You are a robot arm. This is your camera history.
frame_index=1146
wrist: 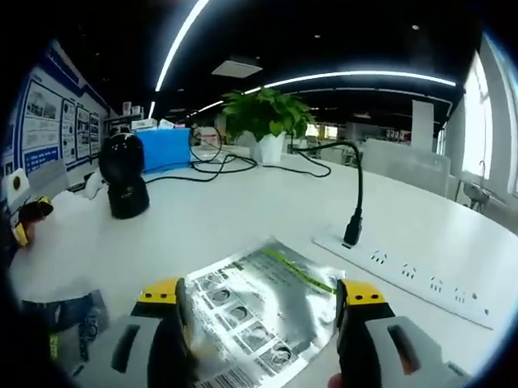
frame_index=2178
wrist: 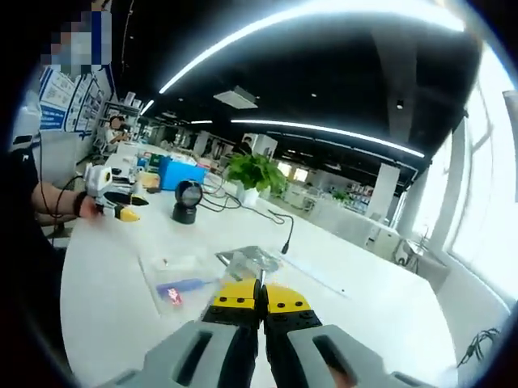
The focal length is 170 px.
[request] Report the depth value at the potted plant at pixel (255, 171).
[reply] 36.8 inches
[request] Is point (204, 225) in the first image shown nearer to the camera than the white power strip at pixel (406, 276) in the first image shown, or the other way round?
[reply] The white power strip at pixel (406, 276) in the first image shown
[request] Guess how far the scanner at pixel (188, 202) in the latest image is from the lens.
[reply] 19.3 inches
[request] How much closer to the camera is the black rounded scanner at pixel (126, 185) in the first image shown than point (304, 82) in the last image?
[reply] 87.6 inches
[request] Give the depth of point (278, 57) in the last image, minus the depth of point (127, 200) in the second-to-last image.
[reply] 68.1 inches
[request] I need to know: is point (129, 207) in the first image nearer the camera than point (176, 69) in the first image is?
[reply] Yes
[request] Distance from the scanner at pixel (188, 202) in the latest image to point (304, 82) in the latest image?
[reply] 117.2 inches
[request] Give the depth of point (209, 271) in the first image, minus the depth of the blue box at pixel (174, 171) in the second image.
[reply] -22.3 inches
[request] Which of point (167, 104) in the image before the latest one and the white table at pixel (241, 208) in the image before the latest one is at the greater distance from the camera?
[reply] Point (167, 104) in the image before the latest one
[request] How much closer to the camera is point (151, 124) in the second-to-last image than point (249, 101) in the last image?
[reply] 123.3 inches
